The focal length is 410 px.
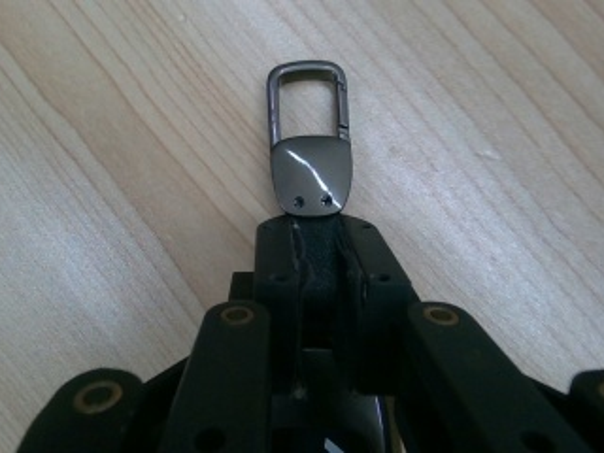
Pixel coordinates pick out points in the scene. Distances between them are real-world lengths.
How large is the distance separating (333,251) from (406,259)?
0.03m

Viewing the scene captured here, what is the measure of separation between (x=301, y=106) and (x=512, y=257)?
7.0 cm

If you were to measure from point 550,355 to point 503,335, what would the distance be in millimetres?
13

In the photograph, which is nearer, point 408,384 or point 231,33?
point 408,384

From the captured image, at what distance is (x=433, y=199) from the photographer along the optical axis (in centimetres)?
11.3

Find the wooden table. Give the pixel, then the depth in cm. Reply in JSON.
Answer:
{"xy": [68, 189], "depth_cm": 11.4}

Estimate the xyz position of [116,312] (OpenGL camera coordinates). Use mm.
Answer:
(-52, -24, -112)

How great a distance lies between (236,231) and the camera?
0.370ft

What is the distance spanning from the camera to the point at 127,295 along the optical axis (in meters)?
0.11

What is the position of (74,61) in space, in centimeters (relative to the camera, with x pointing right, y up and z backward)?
(-6.6, 4.8, -11.5)

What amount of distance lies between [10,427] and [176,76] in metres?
0.11

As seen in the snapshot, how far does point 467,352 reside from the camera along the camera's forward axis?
0.204ft

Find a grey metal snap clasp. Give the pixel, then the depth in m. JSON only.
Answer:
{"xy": [310, 170], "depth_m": 0.087}

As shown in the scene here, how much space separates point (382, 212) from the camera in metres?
0.11

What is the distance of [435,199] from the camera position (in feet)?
0.37

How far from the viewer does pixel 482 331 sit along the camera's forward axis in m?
0.07

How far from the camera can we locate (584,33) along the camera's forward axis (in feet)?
0.38

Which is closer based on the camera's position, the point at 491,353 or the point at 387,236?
the point at 491,353
